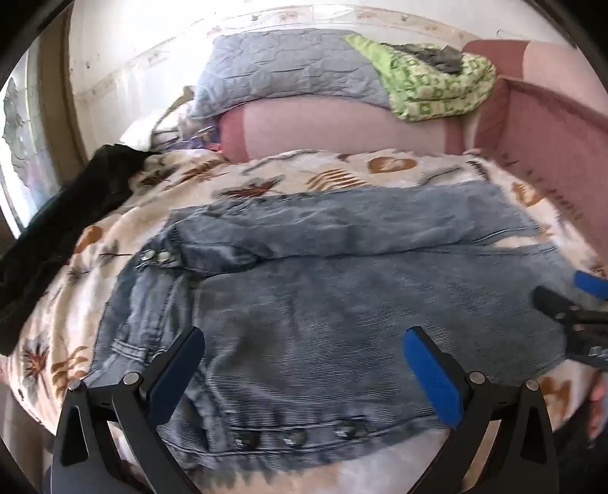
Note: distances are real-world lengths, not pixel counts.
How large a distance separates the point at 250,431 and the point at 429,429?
114mm

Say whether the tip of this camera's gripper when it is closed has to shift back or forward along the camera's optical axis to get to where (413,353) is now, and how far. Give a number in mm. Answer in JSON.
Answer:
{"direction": "back", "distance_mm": 38}

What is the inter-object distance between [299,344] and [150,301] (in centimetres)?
14.9

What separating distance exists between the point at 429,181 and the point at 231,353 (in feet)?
1.51

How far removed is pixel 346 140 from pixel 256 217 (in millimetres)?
478

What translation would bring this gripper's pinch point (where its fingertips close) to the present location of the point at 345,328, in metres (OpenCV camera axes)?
(0.035, 0.019, 0.049)

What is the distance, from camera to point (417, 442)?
0.323 feet

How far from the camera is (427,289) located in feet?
0.63

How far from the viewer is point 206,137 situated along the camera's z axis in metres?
0.61

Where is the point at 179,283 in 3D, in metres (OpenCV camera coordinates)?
(-0.125, 0.023, 0.212)

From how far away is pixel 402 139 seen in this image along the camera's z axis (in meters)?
0.58

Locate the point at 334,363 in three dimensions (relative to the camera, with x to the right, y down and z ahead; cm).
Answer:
(2.3, 7.3, 15.5)

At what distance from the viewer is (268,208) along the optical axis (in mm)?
319

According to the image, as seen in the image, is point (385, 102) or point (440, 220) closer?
point (440, 220)

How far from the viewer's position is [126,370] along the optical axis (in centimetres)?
14.2

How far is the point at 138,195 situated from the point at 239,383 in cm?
58.3

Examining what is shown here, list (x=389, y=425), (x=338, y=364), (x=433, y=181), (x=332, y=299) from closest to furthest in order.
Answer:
(x=389, y=425), (x=338, y=364), (x=332, y=299), (x=433, y=181)

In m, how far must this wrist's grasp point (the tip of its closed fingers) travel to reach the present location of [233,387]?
0.07

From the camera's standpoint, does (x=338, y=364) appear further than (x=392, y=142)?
No

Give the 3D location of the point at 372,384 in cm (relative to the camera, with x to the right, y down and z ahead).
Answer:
(4.6, 8.2, 13.5)

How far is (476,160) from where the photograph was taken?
0.53m

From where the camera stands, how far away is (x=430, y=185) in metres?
0.39

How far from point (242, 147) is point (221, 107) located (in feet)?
0.51

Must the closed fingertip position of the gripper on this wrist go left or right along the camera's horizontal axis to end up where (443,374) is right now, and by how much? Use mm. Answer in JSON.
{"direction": "right", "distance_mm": 51}

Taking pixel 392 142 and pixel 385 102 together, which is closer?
pixel 385 102

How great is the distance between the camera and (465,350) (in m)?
0.14

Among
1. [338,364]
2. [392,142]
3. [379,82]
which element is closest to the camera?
[338,364]
